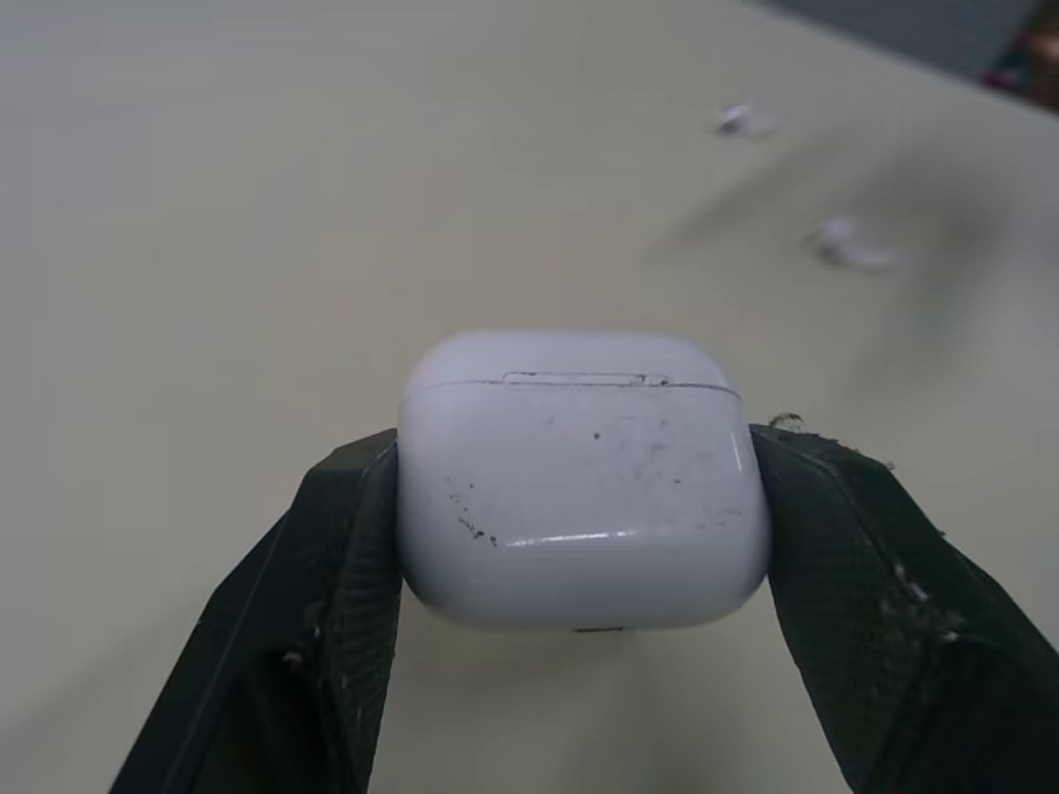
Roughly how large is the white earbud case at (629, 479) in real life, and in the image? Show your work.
True size ≈ 4.7 cm
Endpoints: (399, 479), (758, 479)
Size in pixels = 758 - 399 = 359 px
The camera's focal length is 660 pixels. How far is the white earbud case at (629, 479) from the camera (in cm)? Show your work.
Distance = focal length × true size / size in pixels = 660 × 4.7 / 359 = 8.6 cm
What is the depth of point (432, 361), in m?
0.10
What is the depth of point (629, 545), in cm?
7.9
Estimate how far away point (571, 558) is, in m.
0.08
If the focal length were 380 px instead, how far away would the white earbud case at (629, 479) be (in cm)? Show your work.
Distance = focal length × true size / size in pixels = 380 × 4.7 / 359 = 5.0 cm
